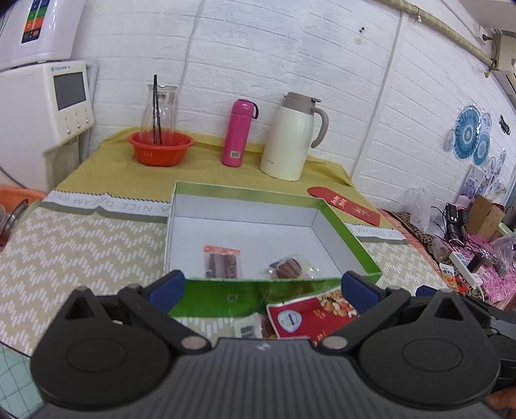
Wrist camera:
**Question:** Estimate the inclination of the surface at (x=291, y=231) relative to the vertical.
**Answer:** 86°.

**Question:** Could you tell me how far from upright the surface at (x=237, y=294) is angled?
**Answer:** 2°.

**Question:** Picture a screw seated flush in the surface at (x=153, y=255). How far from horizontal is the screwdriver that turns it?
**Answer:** 90°.

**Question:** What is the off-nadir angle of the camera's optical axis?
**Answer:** 62°.

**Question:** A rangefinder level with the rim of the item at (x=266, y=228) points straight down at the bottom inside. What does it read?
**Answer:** 6.5 cm.

